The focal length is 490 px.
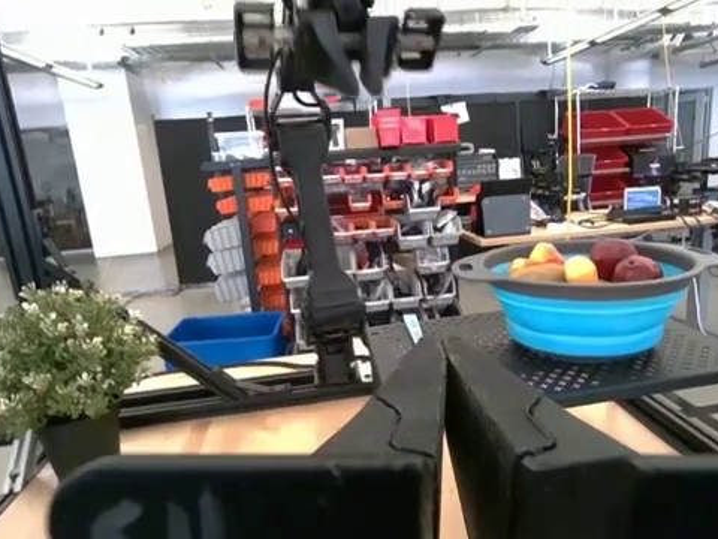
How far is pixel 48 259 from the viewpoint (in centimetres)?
61.4

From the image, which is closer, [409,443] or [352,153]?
[409,443]

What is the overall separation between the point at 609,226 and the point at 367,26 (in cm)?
233.4

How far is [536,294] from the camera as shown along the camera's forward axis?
38.3cm

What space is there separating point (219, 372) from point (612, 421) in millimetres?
510

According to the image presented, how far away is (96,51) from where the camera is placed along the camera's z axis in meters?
4.781

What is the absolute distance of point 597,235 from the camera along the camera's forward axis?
2.223 meters

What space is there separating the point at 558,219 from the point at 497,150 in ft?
8.811

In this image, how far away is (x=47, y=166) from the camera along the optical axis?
5.016 m

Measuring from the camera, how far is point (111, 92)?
4.915 m

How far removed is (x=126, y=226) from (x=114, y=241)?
0.673 feet

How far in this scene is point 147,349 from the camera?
577 mm

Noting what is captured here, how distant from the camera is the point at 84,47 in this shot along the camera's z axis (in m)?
4.780

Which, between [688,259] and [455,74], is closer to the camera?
[688,259]

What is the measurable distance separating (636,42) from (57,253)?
5911 millimetres

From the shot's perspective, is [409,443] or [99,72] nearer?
[409,443]

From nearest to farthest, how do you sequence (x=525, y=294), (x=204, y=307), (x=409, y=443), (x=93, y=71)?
(x=409, y=443) < (x=525, y=294) < (x=204, y=307) < (x=93, y=71)

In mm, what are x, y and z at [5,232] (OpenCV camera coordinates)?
(-420, -44, 599)

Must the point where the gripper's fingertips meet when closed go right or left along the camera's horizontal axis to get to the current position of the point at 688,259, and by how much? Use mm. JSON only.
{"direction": "right", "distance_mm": 282}

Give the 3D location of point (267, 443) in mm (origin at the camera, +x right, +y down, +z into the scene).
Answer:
(-110, 212, 592)

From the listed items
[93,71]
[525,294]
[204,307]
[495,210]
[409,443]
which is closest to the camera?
[409,443]

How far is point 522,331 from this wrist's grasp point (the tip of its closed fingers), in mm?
346

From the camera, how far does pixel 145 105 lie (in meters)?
4.993

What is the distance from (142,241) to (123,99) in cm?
142.4

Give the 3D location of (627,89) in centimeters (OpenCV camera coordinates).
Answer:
(289.3, -193.9, 498.4)

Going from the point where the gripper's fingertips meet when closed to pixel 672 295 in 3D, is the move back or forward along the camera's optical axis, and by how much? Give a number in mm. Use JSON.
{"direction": "forward", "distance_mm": 265}

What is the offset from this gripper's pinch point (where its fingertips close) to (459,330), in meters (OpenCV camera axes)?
(0.093, 0.047, 0.412)
